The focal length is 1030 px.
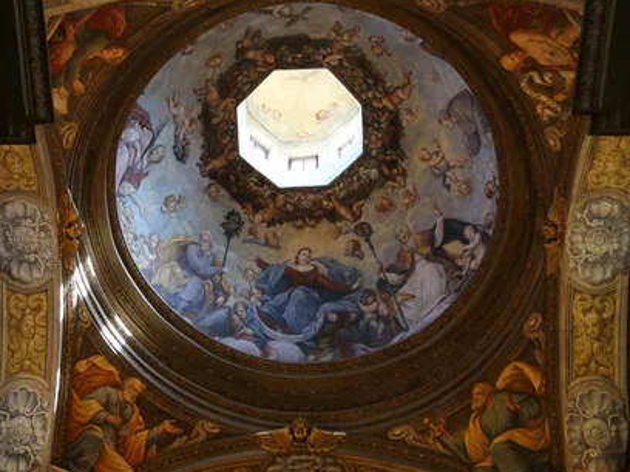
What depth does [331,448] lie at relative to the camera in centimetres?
1416

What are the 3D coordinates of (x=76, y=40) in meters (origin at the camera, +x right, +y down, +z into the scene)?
(-2.87, -2.35, 12.20)

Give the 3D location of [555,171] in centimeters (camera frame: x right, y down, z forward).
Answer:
(310, -83, 1335)

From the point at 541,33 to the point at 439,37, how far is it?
5.05 ft

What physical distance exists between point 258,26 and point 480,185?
4210 millimetres

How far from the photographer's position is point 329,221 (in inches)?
693

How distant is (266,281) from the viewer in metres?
17.1

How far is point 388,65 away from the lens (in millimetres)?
16561

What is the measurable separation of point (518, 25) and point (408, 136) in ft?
16.0

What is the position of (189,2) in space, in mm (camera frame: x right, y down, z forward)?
(-1502, -2793, 12163)

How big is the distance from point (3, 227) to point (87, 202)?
172 centimetres

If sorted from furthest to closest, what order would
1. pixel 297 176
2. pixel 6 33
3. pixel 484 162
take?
1. pixel 297 176
2. pixel 484 162
3. pixel 6 33

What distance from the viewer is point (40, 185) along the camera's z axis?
500 inches

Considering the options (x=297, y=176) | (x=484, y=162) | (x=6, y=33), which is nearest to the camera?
(x=6, y=33)

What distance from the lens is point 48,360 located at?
13.0 metres

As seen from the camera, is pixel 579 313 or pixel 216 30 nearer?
pixel 579 313

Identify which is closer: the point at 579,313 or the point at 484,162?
the point at 579,313

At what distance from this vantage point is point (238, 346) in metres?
15.7

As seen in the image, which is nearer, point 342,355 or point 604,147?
point 604,147

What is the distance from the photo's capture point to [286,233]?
57.7 ft

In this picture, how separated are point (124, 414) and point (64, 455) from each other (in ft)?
3.32

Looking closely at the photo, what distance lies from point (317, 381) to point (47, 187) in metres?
4.97

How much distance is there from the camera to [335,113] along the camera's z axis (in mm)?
18885
